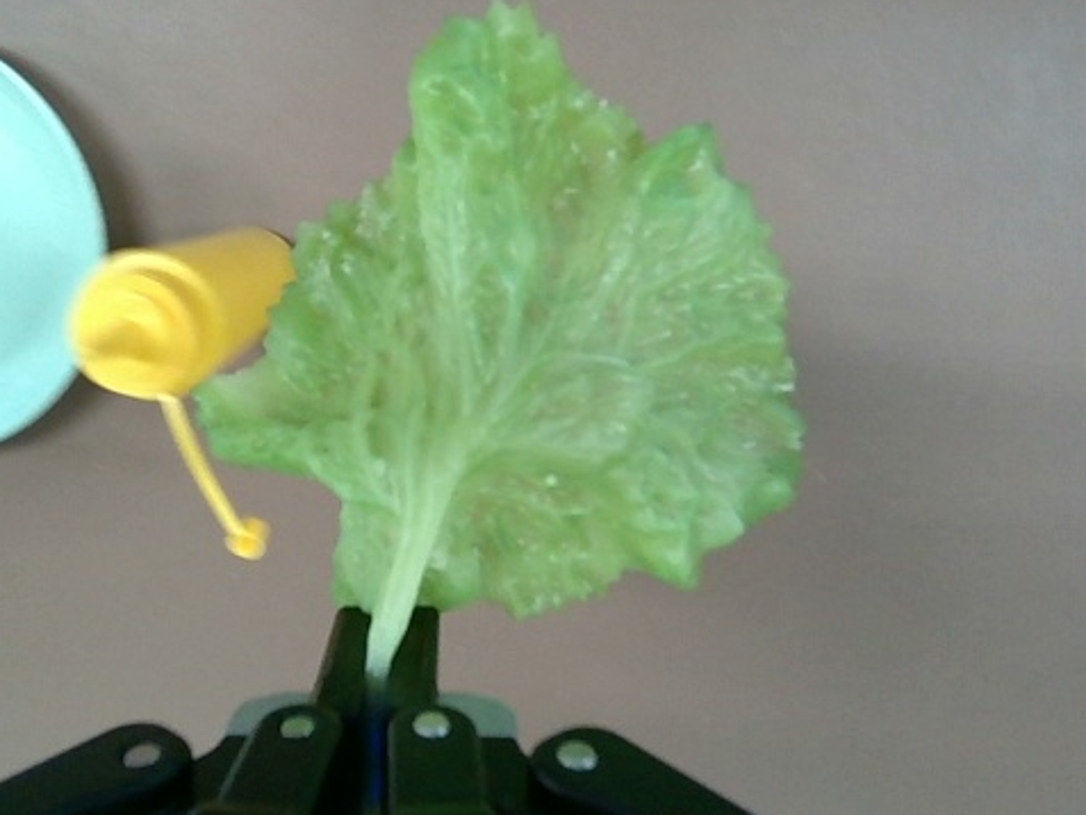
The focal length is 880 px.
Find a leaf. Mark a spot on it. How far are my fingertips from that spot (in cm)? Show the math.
Where the fingertips would meet: at (392, 661), depth ≈ 16.4 cm
Leaf: at (536, 383), depth ≈ 15.9 cm
Ahead = object depth - fingertip depth = 15.9 - 16.4 = -0.5 cm
Right of the fingertips ≈ 2.6 cm
Down from the fingertips ≈ -5.2 cm
Distance = √(ahead² + right² + down²) = √((-0.5)² + 2.6² + (-5.2)²) = 5.8 cm
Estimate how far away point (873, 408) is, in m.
0.414
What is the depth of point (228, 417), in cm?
16.3
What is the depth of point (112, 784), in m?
0.103
